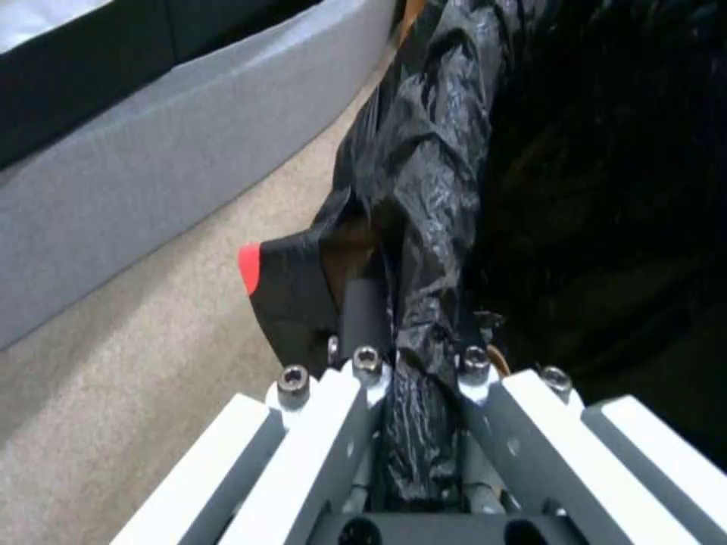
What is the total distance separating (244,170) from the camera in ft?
2.076

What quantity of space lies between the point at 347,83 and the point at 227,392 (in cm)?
55.1

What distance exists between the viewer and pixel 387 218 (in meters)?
0.116

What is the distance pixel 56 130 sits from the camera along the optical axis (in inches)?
15.17

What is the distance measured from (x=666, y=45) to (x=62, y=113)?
0.506 metres

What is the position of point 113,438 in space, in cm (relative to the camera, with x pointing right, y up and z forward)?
(-28.7, -14.4, 41.8)

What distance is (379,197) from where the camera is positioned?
0.388ft

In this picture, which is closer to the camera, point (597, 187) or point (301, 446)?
point (301, 446)

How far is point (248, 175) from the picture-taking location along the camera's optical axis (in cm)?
64.6

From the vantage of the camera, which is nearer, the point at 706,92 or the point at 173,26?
the point at 706,92

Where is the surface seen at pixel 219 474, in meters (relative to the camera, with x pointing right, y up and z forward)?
(-0.026, -0.028, 0.066)

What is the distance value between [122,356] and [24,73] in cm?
25.6

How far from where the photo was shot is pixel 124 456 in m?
0.411

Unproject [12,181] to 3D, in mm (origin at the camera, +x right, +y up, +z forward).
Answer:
(-359, 69, 372)

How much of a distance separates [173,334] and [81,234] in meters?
0.142

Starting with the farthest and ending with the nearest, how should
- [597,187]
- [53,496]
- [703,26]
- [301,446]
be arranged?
[53,496] > [597,187] > [703,26] > [301,446]

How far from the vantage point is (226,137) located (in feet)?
1.879

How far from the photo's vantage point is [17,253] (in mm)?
405

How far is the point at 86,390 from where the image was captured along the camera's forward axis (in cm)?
44.0

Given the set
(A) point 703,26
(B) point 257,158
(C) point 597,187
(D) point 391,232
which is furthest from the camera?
(B) point 257,158

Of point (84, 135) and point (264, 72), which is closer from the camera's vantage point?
point (84, 135)

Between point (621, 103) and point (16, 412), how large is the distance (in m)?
0.600
